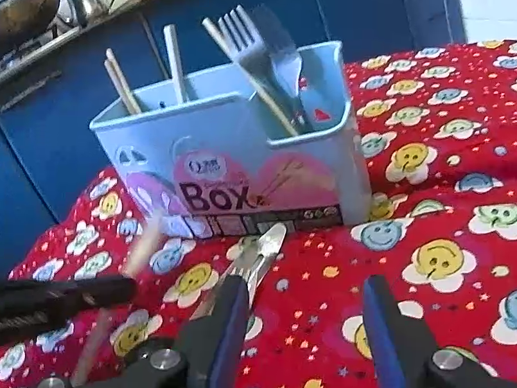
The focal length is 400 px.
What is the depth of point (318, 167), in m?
0.239
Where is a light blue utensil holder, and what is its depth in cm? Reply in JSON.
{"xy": [214, 161], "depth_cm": 24.8}
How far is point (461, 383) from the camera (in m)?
0.068
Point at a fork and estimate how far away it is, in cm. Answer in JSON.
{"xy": [246, 42], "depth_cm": 26.1}
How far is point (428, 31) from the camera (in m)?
1.339
